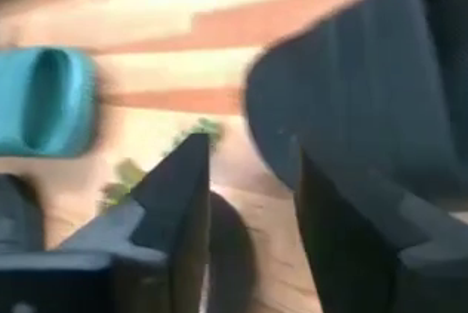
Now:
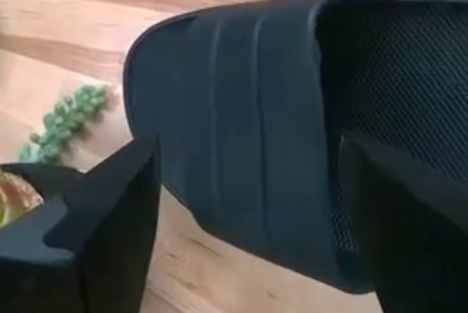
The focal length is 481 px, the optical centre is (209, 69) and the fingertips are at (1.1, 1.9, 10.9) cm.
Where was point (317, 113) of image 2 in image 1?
[433, 71]
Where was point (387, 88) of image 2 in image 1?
out of view
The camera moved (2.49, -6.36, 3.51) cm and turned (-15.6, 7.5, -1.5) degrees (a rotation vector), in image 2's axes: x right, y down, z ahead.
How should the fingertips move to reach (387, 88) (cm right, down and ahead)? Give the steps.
Match in image 1: out of view, so can't triangulate
Depth by eye ≈ 16.4 cm
Right of the camera = (x - centre x) × depth / focal length = (387 - 209) × 16.4 / 481 = 6.1 cm
Down from the camera = (y - centre y) × depth / focal length = (88 - 69) × 16.4 / 481 = 0.6 cm
Offset = (right, down, depth) - fingertips = (6.1, 0.6, 16.4) - (1.1, 1.9, 10.9) = (5.0, -1.3, 5.5) cm
Between the fingers? no
